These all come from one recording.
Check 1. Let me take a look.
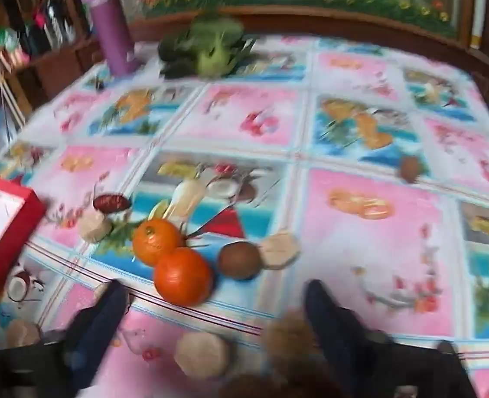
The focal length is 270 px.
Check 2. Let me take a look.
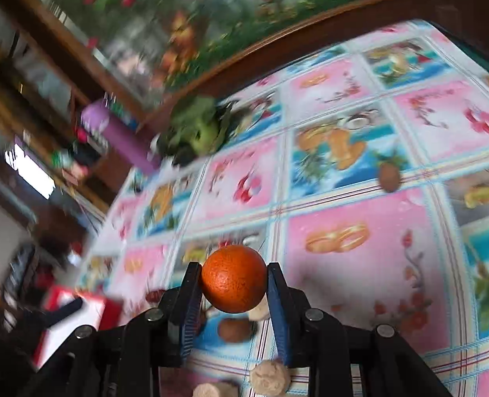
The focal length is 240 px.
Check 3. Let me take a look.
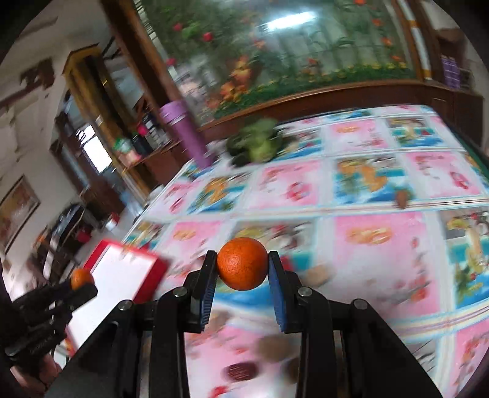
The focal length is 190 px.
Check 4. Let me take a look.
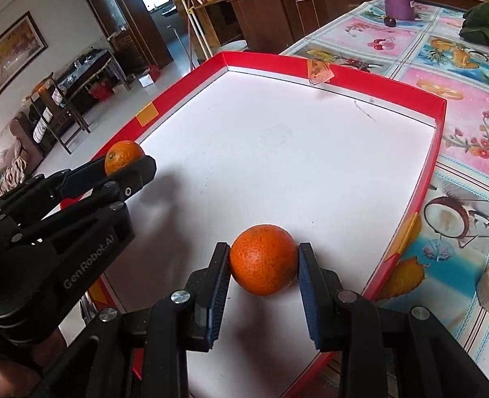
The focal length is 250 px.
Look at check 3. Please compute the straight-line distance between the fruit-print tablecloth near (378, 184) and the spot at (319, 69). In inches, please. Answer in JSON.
{"answer_in": 43.7}
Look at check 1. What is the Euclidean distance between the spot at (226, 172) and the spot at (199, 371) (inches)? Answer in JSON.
{"answer_in": 6.2}
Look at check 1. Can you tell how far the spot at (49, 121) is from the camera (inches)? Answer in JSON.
{"answer_in": 13.3}
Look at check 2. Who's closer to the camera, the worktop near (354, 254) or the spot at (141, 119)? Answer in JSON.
{"answer": "worktop near (354, 254)"}
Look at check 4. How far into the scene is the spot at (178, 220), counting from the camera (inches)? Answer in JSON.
{"answer_in": 6.9}
